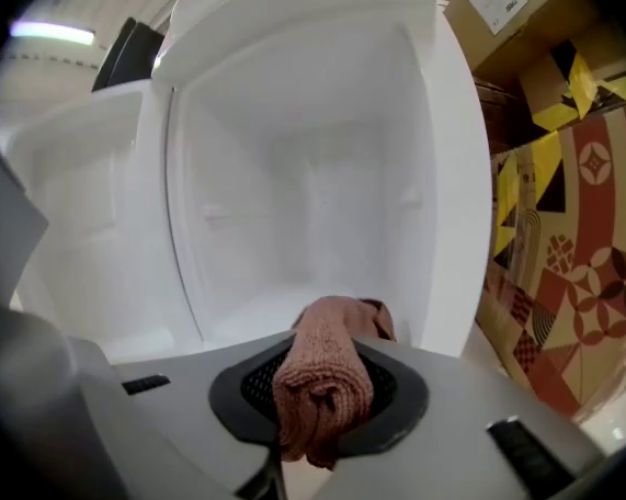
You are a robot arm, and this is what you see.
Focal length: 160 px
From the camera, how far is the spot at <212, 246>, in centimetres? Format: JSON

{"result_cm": 19.3}

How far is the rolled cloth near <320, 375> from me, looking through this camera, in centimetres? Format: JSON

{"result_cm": 5.4}

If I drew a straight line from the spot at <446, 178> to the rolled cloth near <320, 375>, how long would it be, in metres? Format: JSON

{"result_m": 0.116}

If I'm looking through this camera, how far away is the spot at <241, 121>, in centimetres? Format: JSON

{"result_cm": 19.1}

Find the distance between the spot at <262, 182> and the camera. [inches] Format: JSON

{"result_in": 10.4}

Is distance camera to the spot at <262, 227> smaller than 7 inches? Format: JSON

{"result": false}

